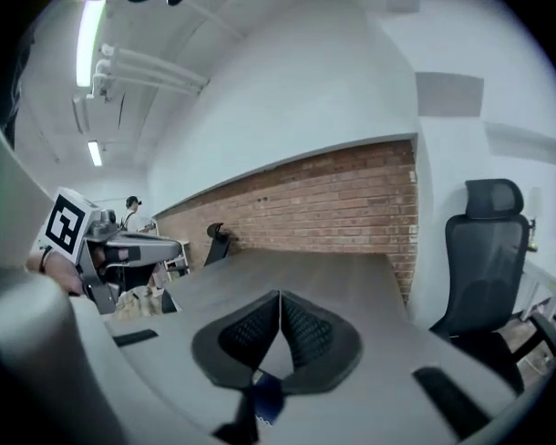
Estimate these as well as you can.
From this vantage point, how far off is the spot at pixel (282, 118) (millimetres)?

752 mm

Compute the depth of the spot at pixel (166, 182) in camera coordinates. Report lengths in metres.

2.03 m

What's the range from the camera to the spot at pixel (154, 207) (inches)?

113 in

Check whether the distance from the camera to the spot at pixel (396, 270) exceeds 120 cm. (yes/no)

no

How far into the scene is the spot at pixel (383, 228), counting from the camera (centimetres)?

69 cm

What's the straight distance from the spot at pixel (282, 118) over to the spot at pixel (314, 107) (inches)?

9 in

